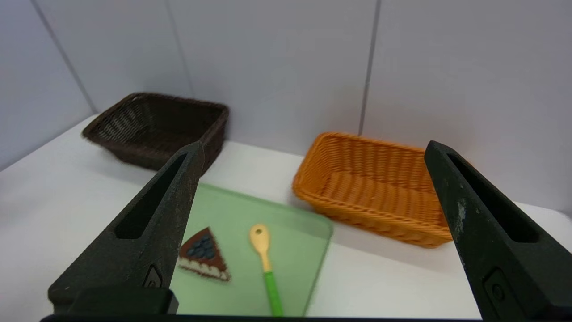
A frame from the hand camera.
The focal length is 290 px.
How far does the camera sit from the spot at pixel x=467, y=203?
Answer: 0.09 m
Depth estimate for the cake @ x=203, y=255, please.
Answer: 0.45 m
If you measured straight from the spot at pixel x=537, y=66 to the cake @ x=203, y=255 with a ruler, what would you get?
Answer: 0.56 m
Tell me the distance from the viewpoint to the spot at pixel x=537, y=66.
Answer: 0.41 m
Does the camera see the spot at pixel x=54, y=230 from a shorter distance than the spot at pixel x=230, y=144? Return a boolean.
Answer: true
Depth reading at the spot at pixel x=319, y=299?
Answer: 0.44 m
